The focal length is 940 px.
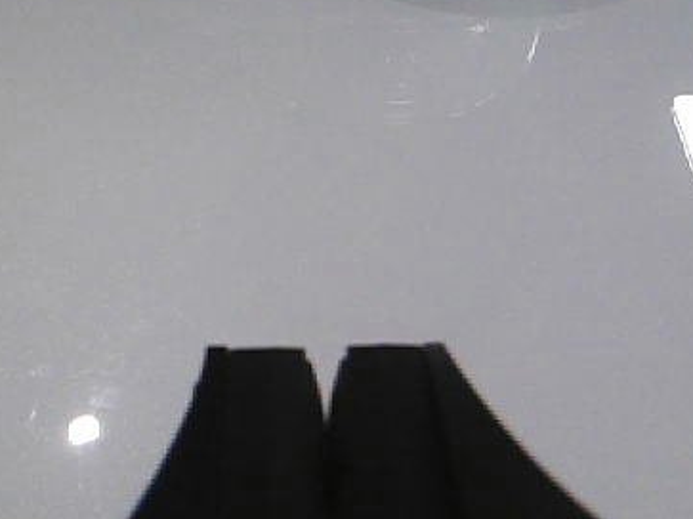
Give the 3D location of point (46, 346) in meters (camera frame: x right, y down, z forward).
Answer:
(-0.109, 0.031, 0.346)

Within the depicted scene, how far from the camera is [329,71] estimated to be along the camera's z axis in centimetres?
45.9

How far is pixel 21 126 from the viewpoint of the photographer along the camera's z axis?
0.43 meters

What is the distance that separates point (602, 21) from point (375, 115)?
0.15 meters

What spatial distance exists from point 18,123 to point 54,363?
0.14 m

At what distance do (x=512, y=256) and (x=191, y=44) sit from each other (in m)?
0.21

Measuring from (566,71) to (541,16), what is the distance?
2.06 inches

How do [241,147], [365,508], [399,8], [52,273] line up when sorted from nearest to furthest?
[365,508] < [52,273] < [241,147] < [399,8]

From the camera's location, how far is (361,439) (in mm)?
101

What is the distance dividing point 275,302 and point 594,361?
0.388ft

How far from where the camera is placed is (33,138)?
42.3 centimetres

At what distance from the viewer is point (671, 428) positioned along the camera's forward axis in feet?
1.09

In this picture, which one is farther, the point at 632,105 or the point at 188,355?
the point at 632,105

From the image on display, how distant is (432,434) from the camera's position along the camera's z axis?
0.327 feet

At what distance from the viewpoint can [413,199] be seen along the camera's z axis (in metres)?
0.40

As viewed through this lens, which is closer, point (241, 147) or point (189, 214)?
point (189, 214)

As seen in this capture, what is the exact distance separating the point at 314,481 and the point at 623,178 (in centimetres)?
34.8

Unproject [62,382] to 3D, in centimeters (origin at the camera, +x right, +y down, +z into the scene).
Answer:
(-10.0, 4.3, 33.5)

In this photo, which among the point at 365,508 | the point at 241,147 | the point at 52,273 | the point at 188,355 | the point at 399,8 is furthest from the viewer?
the point at 399,8

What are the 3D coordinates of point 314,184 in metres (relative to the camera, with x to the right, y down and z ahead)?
(-0.014, -0.032, 0.404)

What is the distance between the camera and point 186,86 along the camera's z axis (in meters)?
0.45

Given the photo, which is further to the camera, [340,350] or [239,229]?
[239,229]

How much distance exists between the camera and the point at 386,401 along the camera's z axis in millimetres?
106
